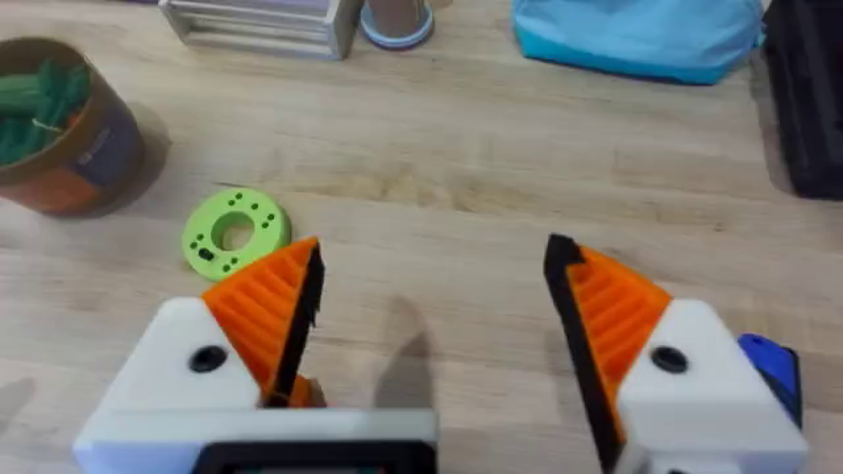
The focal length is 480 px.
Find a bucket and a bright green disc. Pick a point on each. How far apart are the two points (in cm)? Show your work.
Bucket: pixel (59, 132), depth ~ 38.5 cm
Bright green disc: pixel (232, 233), depth ~ 43.5 cm
Offset across the image ~ 14.4 cm
Depth offset = 43.5 - 38.5 = 5.0 cm
Total distance = sqrt(offset across the image**2 + depth offset**2) = sqrt(14.4**2 + 5.0**2) = 15.2 cm
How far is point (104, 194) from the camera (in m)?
0.44
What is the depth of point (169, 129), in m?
0.49
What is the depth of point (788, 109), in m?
0.46
